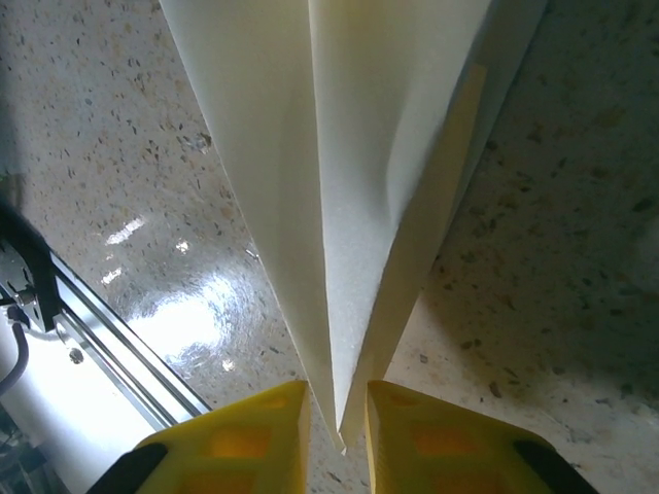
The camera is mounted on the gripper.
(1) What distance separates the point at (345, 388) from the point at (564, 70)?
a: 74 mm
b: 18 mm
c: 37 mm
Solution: a
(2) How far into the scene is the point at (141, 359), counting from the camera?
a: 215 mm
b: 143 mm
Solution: a
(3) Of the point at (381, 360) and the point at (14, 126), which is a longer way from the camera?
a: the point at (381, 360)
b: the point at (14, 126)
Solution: b
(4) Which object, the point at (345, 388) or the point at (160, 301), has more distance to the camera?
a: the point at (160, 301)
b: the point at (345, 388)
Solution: a
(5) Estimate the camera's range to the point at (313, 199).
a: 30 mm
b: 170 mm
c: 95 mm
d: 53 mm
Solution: c
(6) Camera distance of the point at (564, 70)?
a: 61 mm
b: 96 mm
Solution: a
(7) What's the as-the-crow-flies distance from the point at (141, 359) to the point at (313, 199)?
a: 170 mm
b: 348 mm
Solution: a
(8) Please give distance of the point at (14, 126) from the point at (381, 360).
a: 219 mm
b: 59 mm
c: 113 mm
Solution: a
